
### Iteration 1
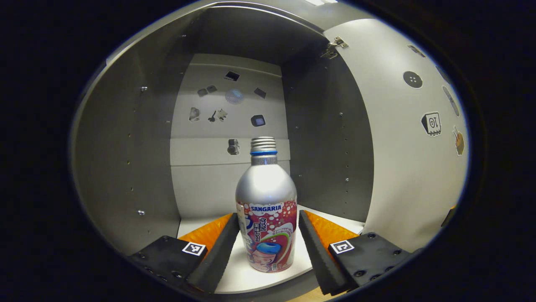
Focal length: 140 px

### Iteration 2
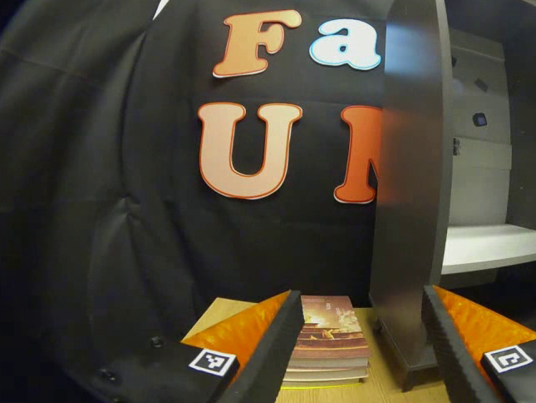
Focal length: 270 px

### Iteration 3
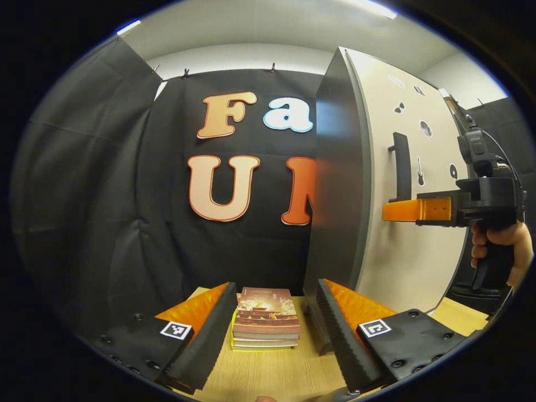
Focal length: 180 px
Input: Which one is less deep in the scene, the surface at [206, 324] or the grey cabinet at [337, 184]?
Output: surface at [206, 324]
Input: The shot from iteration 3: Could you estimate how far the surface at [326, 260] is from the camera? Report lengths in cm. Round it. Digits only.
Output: 38
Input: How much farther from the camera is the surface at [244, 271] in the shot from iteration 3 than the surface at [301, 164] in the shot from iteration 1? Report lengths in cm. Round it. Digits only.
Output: 33
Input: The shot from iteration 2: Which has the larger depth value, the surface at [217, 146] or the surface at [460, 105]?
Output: surface at [217, 146]
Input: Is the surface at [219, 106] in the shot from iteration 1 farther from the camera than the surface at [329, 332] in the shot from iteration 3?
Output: Yes
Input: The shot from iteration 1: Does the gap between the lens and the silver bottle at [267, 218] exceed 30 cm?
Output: No
